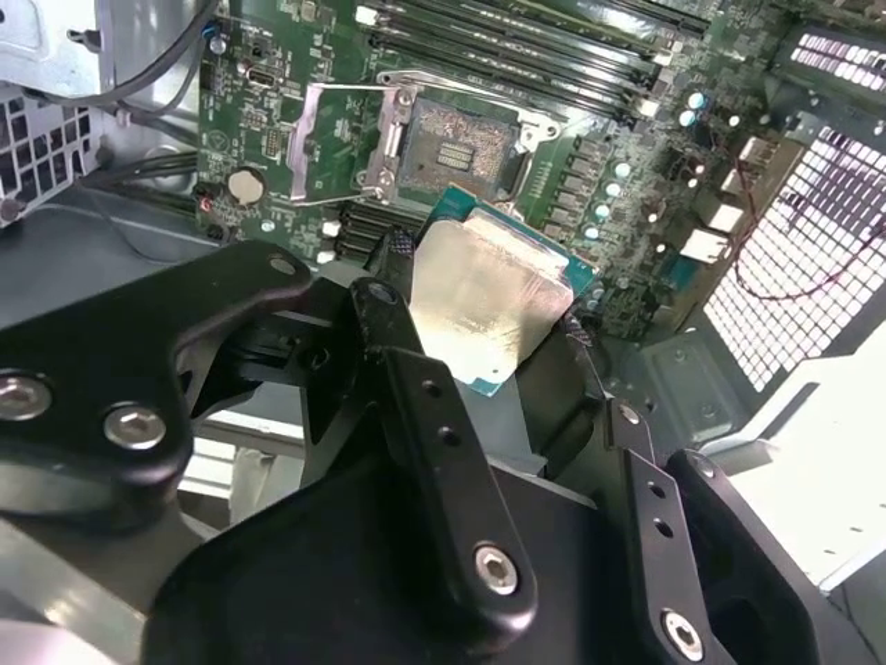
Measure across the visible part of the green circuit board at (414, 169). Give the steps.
True size ≈ 29.7 cm
Opposite edges: (200, 169), (717, 169)
Apparent size = 717 - 200 = 517 px
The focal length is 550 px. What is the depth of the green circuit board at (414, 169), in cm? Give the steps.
Depth = focal length × true size / apparent size = 550 × 29.7 / 517 = 31.6 cm
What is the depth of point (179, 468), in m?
0.061
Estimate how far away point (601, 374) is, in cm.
34.0
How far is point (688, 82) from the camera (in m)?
0.286
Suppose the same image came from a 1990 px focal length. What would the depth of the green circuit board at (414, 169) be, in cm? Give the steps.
Depth = focal length × true size / apparent size = 1990 × 29.7 / 517 = 114.3 cm
